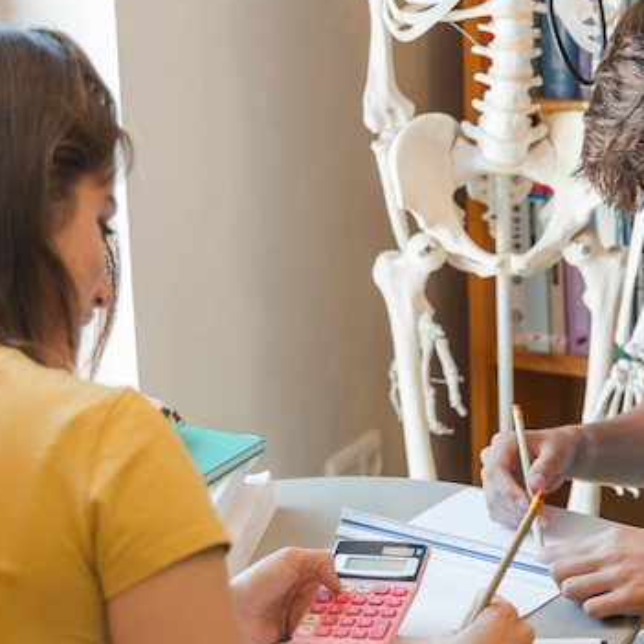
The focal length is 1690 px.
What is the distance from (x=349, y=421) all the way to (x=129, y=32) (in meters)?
0.79

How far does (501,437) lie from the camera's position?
169 centimetres

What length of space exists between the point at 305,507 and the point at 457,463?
118 cm

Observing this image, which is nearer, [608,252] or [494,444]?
[494,444]

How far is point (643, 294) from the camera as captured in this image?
2470mm

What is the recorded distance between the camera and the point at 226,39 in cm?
226

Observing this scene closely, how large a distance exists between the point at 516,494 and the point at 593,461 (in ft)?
0.61

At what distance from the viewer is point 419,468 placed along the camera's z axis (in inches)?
87.2

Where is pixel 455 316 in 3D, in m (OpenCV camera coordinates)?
(0.22, -0.01, 2.79)

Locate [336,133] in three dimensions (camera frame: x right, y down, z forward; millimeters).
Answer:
(22, -281, 2528)

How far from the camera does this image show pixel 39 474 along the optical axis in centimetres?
95

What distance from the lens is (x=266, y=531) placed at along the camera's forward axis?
164 cm

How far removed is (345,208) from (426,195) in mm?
402

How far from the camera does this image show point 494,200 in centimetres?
230

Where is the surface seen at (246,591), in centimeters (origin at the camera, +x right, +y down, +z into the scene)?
(-6, 22, 138)

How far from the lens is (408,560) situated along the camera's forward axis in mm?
1470

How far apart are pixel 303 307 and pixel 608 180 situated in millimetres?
943

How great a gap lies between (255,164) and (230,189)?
69mm

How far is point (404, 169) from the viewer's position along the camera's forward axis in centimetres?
215

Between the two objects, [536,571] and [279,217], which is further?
[279,217]

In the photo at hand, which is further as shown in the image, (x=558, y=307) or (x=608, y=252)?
(x=558, y=307)

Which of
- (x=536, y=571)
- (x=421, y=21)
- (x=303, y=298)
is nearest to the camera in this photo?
(x=536, y=571)

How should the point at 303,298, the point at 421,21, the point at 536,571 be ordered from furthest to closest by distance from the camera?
the point at 303,298
the point at 421,21
the point at 536,571
